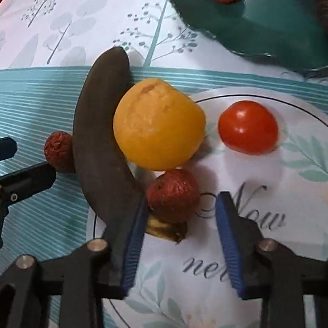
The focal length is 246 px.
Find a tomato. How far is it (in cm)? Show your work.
Location: (248, 126)
Edges: (248, 100), (248, 154)
Apparent span = 154 - 100 = 54 px
Real span ~ 3.2 cm
Distance = focal length * real span / apparent span = 246 * 3.2 / 54 = 14.6 cm
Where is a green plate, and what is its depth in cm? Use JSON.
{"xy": [260, 26], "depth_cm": 18.4}
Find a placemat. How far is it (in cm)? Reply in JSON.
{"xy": [322, 226], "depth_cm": 12.6}
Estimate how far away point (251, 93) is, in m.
0.169
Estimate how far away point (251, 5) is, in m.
0.194
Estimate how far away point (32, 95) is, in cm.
22.6
